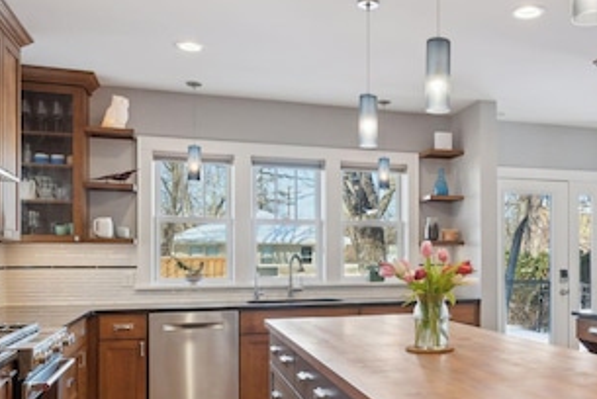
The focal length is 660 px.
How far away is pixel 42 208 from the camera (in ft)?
18.1

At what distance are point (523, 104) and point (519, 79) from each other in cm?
87

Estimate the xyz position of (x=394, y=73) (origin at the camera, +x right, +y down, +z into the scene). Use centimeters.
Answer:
(73, -93, 495)

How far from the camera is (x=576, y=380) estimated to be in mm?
1749

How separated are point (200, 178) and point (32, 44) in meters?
1.68

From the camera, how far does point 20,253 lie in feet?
18.1

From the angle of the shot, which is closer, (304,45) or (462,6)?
(462,6)

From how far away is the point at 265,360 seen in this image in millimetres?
5109

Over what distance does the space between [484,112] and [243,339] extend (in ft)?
9.18

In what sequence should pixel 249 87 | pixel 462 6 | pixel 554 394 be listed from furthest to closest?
pixel 249 87, pixel 462 6, pixel 554 394

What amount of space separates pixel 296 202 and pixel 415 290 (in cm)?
377

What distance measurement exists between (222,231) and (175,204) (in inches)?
17.4

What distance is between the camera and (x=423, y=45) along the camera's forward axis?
169 inches

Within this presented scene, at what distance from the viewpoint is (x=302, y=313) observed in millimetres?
5266

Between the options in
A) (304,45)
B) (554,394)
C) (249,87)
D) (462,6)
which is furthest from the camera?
(249,87)

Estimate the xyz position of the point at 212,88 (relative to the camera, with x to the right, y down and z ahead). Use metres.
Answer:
(-0.65, -0.88, 5.70)

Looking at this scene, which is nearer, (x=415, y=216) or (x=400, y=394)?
(x=400, y=394)

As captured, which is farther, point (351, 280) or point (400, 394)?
point (351, 280)

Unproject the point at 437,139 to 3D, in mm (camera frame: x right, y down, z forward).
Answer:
(1279, -548, 5975)

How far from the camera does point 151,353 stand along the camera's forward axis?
5.03m

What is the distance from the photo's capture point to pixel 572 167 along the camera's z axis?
6.60 metres

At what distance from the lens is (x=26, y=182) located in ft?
17.4

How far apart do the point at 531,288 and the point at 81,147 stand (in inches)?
172
